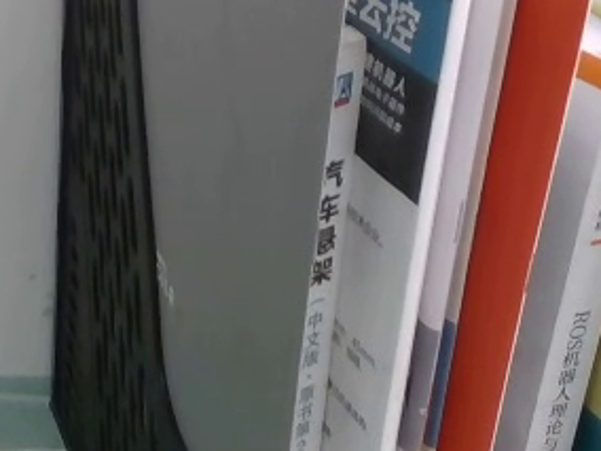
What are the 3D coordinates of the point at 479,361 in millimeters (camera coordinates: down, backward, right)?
(37, -354, 49)

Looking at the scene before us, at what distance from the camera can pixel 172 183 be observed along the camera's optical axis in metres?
0.423

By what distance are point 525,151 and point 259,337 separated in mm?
99

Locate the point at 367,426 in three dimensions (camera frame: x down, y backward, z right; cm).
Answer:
(5.5, -35.2, 1.8)

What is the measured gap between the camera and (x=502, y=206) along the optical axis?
1.081 ft

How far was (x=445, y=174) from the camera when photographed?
31.9 centimetres

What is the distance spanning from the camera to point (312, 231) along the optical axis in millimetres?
334

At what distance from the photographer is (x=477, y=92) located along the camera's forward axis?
1.027ft

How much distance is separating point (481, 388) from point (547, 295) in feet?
0.122

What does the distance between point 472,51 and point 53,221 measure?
33.3 centimetres

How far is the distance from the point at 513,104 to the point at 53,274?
0.343 metres

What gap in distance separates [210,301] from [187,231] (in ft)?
0.086

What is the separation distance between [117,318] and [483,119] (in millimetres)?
229

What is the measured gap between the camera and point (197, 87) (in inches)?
15.30

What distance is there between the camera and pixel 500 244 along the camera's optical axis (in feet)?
1.097

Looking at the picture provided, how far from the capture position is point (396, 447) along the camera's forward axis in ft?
1.184

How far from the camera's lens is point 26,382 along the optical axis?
0.633 m

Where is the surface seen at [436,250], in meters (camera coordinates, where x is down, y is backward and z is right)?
(0.007, -0.332, 0.035)
